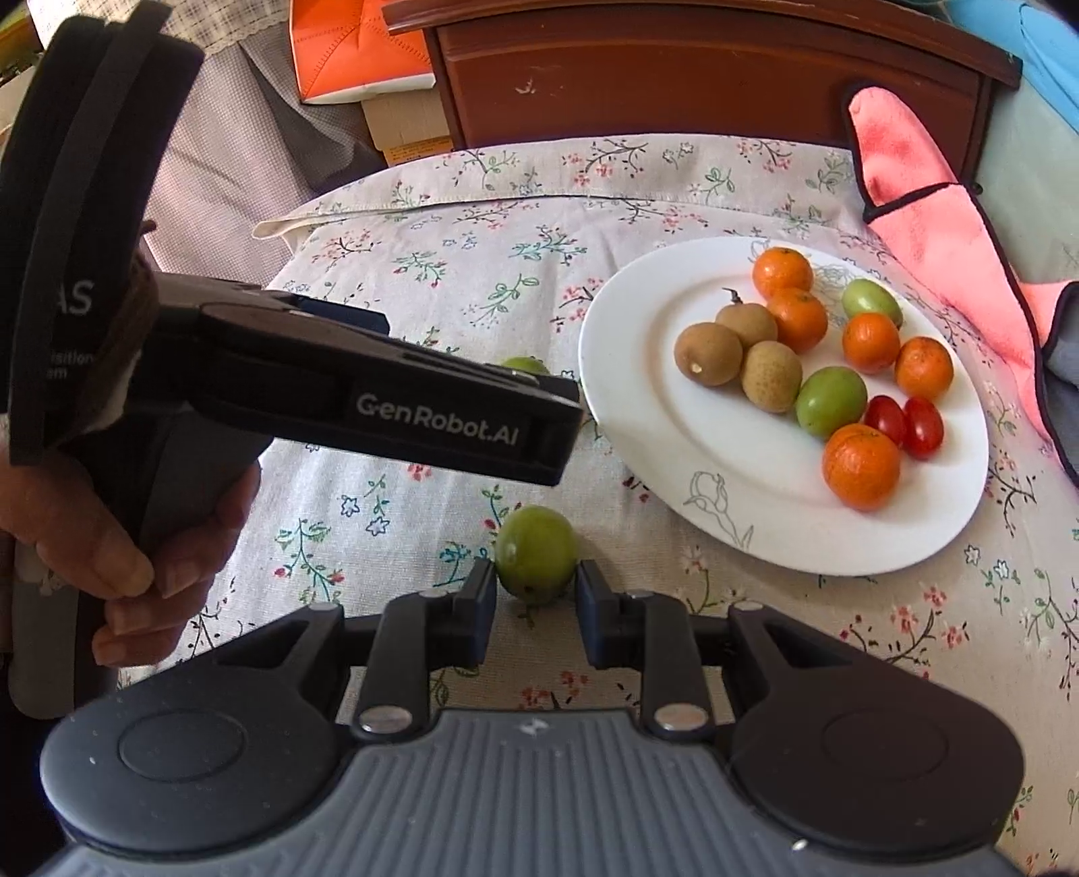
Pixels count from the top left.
Vertical direction in the photo, the green fruit at (537, 543) to the small orange at (923, 363): up.
Which way the small orange at (923, 363) moves to reach the green fruit at (537, 543), left or right in the image: left.
Which way the green fruit at (537, 543) moves to reach the white plate at (740, 470), left or right in the image: right.
